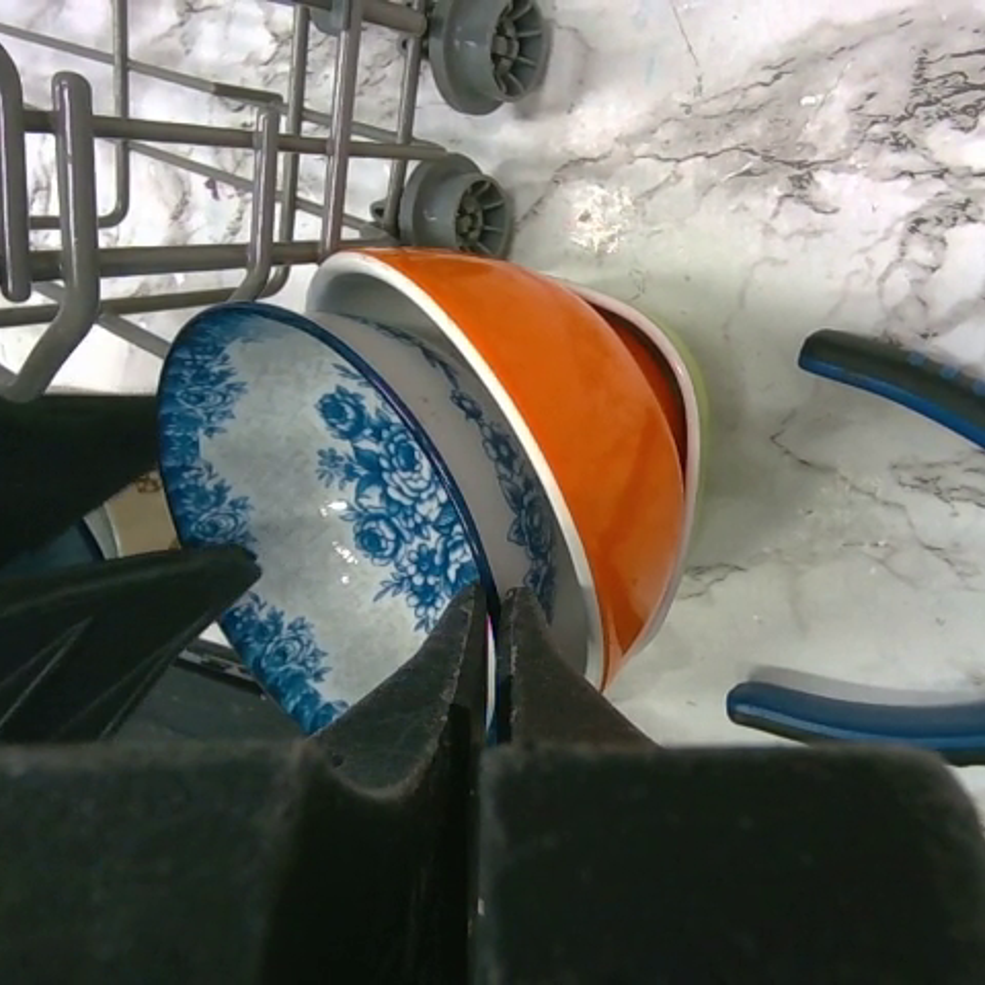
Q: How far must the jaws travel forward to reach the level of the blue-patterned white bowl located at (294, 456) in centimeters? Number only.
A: 6.3
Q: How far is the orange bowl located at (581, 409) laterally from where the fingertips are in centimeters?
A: right: 1.5
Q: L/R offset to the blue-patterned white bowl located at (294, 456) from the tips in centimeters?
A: left: 5.7
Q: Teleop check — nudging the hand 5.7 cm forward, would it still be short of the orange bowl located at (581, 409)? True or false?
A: false
